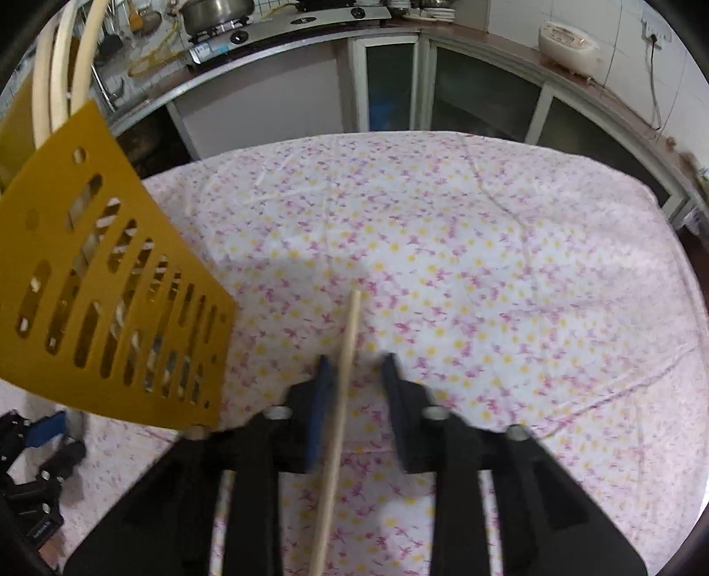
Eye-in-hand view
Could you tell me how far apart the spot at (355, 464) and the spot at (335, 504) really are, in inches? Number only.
0.9
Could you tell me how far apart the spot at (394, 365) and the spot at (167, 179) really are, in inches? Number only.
10.6
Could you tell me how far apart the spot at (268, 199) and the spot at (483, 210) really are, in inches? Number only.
5.8
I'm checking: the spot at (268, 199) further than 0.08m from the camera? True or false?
True.
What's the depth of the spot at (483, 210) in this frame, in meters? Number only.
0.162
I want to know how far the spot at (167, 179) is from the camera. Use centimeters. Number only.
21.0
